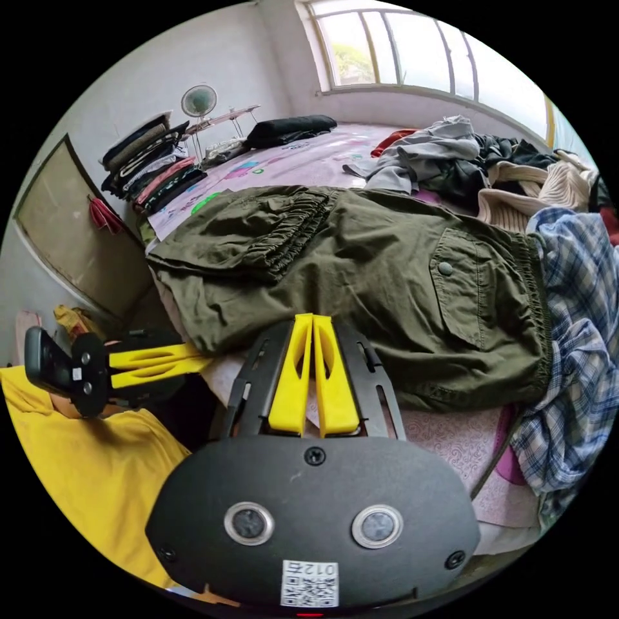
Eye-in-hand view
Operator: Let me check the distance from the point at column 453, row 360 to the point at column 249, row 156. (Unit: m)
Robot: Roughly 1.566 m in a straight line.
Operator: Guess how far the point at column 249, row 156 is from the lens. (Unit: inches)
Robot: Maybe 38.5 in.
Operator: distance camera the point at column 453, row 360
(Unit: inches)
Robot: Somewhere near 5.0 in.
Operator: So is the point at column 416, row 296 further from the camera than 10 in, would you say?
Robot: no
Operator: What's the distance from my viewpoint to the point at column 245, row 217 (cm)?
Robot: The depth is 31.3 cm.
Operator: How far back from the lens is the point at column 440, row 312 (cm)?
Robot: The point at column 440, row 312 sits about 17.2 cm away.
